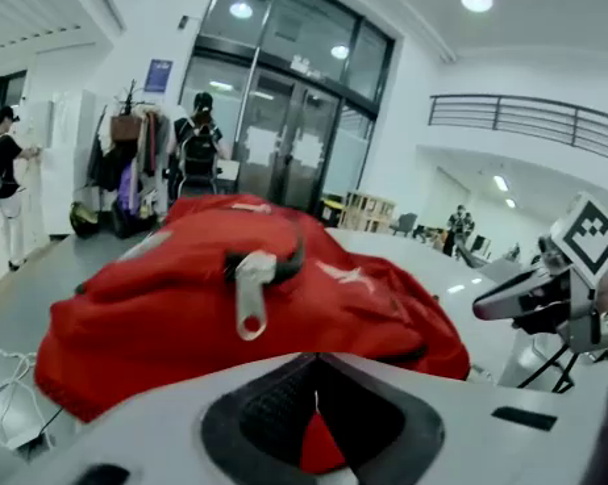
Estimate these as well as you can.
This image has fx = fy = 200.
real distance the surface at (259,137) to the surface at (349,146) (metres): 1.80
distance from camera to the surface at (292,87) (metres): 2.84
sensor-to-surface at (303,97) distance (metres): 2.99
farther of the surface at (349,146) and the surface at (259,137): surface at (349,146)
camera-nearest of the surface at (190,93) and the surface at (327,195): surface at (190,93)
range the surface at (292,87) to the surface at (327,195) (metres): 2.06
